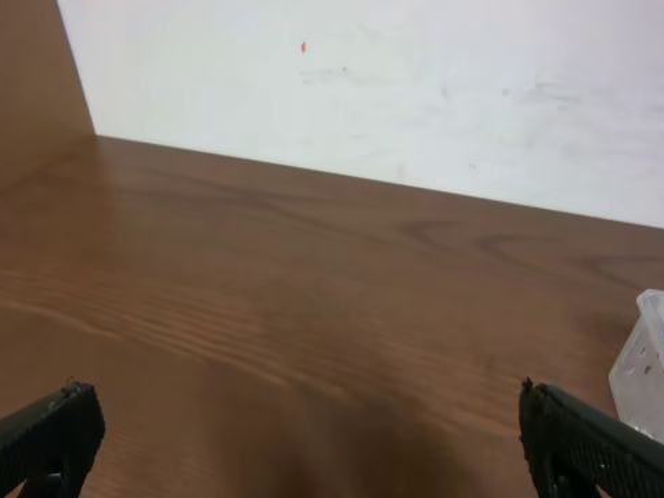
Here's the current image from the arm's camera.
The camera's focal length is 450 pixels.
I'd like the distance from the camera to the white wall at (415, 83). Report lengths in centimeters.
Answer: 54.1 centimeters
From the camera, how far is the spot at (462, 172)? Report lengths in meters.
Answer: 0.591 meters
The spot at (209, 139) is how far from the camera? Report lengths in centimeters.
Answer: 66.8 centimeters
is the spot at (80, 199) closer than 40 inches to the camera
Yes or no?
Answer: yes
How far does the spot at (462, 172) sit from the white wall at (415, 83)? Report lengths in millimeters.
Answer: 130 millimeters
